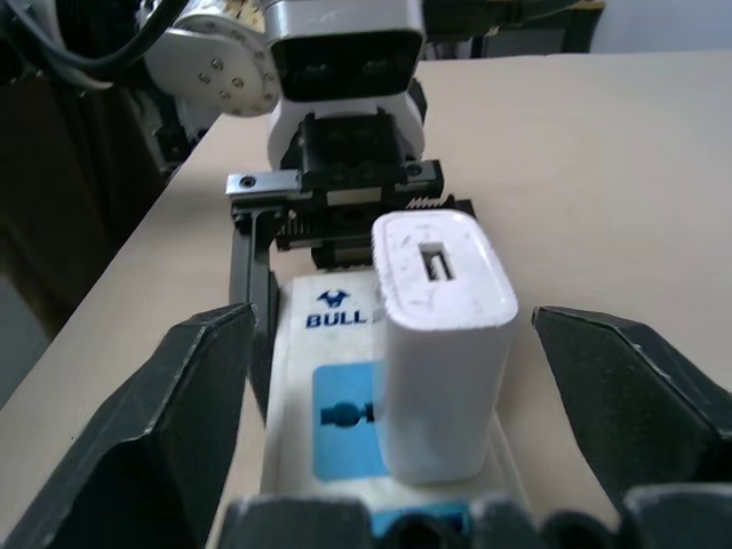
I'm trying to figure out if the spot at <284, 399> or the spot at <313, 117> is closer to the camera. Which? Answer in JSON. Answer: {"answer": "spot at <284, 399>"}
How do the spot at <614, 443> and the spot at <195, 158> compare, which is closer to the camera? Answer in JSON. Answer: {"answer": "spot at <614, 443>"}
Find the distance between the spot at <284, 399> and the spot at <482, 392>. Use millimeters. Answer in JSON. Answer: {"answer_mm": 50}
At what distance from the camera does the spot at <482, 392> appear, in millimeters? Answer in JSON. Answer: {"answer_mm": 80}
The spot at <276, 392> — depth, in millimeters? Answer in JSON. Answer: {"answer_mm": 112}
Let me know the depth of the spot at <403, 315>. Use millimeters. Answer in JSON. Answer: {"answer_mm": 71}
